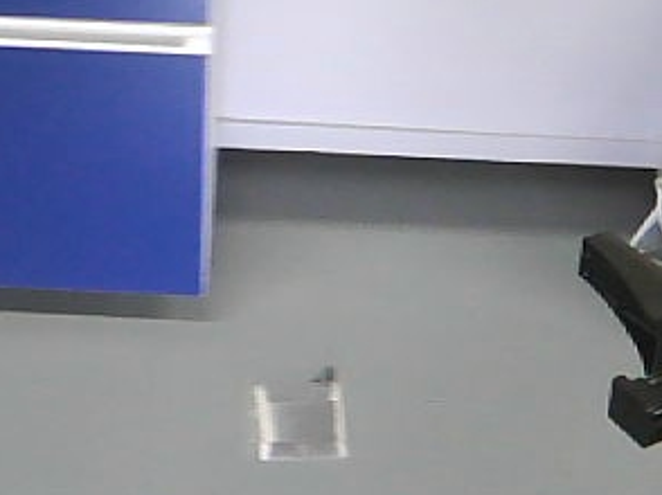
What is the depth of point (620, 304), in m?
0.458
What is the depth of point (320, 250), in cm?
167.6
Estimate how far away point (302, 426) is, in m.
1.476
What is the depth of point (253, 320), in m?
1.582
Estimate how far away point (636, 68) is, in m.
1.611
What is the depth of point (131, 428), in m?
1.490
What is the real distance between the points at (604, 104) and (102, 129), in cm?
81.8
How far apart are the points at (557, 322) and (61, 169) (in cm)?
74.6
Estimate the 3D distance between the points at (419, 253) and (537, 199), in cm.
23.2
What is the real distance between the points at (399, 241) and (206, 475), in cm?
49.6
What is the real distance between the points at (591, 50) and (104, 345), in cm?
81.0
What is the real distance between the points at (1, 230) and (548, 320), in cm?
78.3
